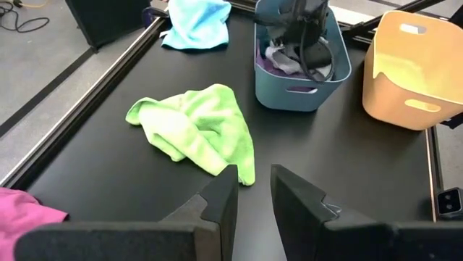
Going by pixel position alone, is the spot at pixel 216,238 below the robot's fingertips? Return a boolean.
true
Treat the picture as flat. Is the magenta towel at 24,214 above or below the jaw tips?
below
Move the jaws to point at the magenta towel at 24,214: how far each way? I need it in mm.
334mm left, then 186mm down
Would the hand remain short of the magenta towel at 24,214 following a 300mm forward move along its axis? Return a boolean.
false
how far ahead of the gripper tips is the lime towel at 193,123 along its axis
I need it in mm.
339mm
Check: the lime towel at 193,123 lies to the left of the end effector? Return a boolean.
true
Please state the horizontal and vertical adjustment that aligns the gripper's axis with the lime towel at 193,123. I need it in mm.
90mm left, then 84mm down
